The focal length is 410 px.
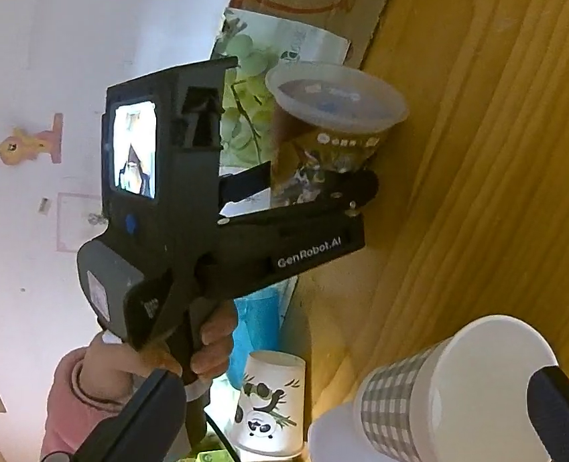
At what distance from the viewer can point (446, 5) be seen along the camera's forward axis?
217mm

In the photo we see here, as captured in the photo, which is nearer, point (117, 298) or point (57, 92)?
point (117, 298)

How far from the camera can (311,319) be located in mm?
358

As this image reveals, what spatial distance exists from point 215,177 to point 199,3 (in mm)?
229

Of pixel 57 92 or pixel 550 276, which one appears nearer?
pixel 550 276

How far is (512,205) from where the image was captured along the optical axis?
171 mm

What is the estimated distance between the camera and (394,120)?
0.767 ft

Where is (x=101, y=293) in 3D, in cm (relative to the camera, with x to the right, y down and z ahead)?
(-8.3, 2.7, 17.2)

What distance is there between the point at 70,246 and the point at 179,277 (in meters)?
0.307

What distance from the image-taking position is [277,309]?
1.334 ft

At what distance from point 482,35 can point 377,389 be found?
0.633 ft

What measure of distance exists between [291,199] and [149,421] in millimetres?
169

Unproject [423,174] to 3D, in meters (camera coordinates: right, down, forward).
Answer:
(0.081, -0.034, 0.233)

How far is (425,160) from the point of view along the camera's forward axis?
0.763ft

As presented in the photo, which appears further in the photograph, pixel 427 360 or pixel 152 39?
pixel 152 39

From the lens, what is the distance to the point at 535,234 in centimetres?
15.9

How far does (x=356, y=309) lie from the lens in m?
0.291
